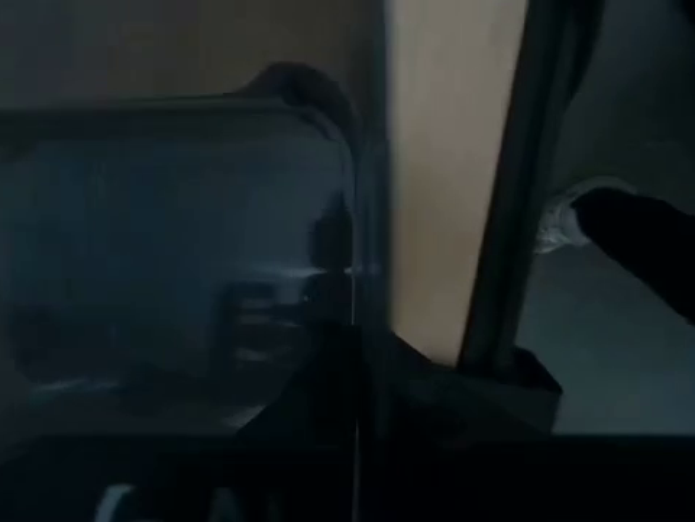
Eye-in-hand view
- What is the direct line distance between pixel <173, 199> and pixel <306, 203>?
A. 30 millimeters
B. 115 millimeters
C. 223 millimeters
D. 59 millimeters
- D.
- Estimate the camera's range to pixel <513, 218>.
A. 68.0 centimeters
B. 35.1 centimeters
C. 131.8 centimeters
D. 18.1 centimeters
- D.
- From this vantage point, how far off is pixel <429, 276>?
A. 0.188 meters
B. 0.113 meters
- A.
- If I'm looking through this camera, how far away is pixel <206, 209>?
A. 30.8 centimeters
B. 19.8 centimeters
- B.
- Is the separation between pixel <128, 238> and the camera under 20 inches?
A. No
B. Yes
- B.
